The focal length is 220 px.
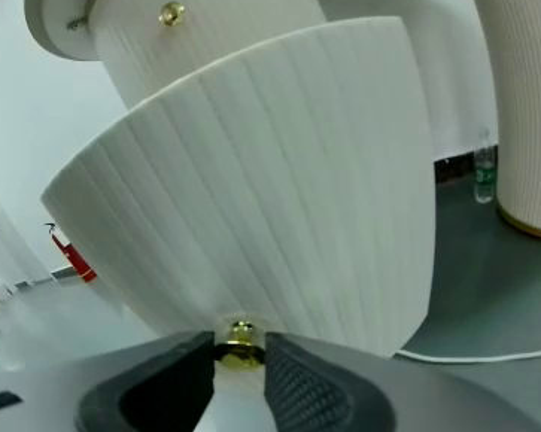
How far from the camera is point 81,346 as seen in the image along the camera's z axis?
2.568 feet

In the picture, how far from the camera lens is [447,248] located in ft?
1.689

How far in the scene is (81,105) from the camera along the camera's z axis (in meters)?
0.745

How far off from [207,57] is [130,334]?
3.282ft

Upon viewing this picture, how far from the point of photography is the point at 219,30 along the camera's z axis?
188mm

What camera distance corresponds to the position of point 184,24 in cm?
18.0

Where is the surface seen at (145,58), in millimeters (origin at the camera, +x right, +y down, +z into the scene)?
(-137, -182, 201)

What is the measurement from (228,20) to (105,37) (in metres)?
0.172

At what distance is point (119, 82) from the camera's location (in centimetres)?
23.8

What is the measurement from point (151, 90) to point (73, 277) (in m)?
2.027

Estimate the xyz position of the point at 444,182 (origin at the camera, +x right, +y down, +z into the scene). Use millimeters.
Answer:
(634, -121, 722)

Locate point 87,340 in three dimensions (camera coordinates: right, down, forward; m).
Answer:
(-0.883, 0.622, 0.801)

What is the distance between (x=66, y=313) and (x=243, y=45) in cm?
176.9

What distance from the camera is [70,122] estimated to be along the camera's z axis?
0.793 m

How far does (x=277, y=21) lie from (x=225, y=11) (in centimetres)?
5.7

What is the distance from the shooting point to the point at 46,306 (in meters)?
1.252

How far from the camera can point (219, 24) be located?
18.5 centimetres

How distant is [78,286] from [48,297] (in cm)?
59.0
